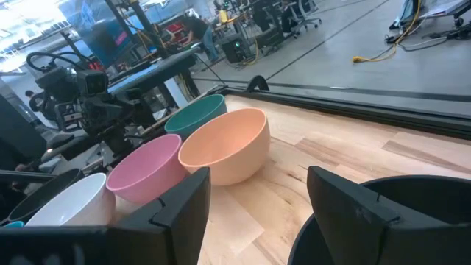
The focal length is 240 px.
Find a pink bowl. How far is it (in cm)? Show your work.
Location: (156, 177)
Edge pixels: (115, 194), (177, 152)
Size in pixels = sqrt((177 - 115)**2 + (194 - 152)**2) = 75 px
Physical size ~ 11.5 cm
Distance from the camera = focal length * physical size / size in pixels = 240 * 11.5 / 75 = 36.8 cm
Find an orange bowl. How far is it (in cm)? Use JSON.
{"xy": [226, 146], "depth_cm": 43.9}
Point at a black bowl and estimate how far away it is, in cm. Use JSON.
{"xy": [30, 205], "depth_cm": 57.0}
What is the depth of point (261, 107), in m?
0.576
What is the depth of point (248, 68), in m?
3.774
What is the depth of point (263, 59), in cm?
380.3
